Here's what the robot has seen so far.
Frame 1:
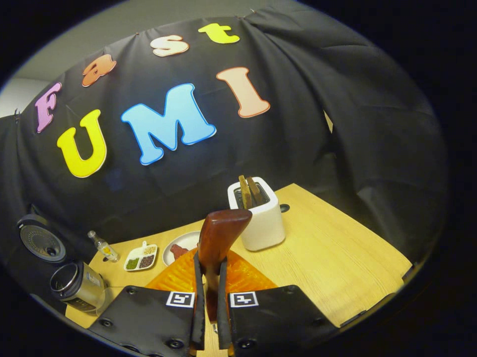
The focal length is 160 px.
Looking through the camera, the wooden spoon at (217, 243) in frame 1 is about 92 mm away.
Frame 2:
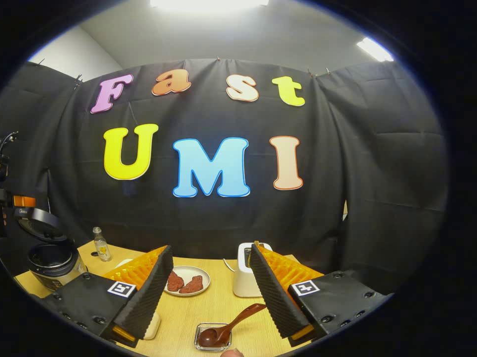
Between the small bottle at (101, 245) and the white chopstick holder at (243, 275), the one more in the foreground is the white chopstick holder.
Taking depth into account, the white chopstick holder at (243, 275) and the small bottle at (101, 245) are 637 mm apart.
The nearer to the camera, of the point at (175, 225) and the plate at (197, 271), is the plate at (197, 271).
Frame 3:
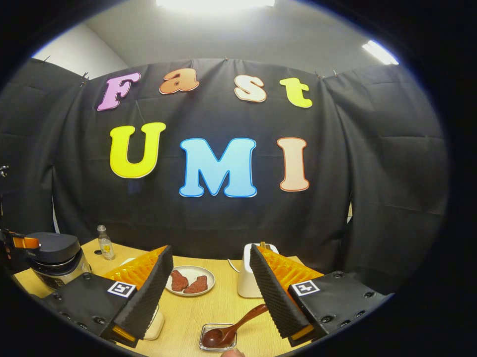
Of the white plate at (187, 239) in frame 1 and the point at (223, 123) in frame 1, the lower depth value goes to the white plate at (187, 239) in frame 1.
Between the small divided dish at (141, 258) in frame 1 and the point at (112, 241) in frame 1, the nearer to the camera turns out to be the small divided dish at (141, 258) in frame 1.
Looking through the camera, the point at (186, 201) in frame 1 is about 730 mm away.
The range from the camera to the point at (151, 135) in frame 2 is 706 mm.
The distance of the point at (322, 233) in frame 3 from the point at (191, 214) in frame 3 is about 767 mm.
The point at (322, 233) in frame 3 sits 813 mm from the camera.
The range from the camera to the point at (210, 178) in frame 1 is 733 mm.
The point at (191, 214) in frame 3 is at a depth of 756 mm.
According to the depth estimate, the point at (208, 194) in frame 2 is 770 mm from the camera.
